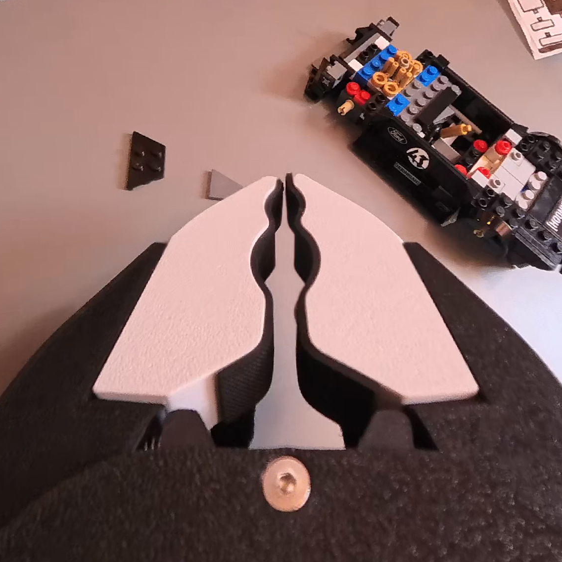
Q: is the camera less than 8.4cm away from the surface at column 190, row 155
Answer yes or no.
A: No.
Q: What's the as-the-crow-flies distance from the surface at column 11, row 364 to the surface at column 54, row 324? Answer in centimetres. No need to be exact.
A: 2cm.
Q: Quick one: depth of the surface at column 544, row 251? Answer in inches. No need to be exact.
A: 7in.
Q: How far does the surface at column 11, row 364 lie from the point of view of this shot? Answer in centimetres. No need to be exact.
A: 16cm.
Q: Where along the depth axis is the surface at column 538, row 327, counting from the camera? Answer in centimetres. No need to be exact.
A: 21cm.
